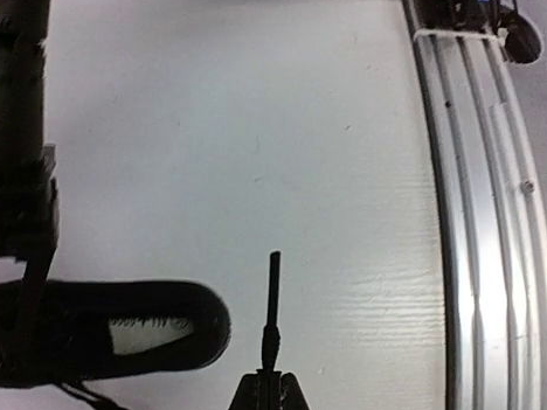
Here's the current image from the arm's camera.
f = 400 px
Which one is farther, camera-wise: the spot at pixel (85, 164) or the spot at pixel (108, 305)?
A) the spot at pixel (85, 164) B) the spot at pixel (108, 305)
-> A
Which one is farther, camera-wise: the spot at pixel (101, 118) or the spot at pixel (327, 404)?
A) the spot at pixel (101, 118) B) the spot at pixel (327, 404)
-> A
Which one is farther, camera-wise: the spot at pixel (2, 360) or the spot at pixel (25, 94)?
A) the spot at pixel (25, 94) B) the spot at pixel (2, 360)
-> B
